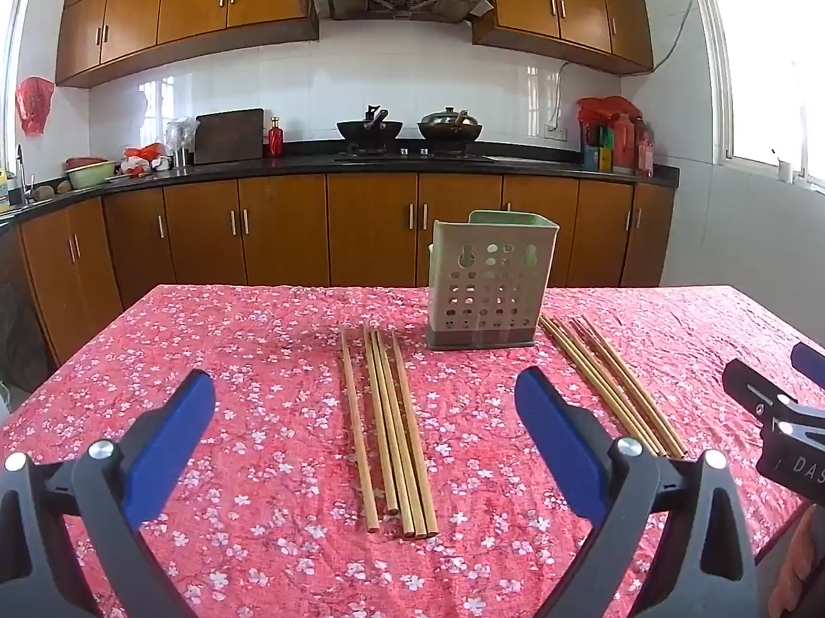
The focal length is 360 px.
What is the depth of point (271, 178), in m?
1.383
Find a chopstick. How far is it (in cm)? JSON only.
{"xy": [399, 360], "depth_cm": 35.2}
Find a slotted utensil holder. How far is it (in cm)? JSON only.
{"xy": [490, 264], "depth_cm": 33.9}
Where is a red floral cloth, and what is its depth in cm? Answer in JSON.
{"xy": [262, 540], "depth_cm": 16.6}
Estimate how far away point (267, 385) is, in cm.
31.6
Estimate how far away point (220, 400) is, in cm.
28.9
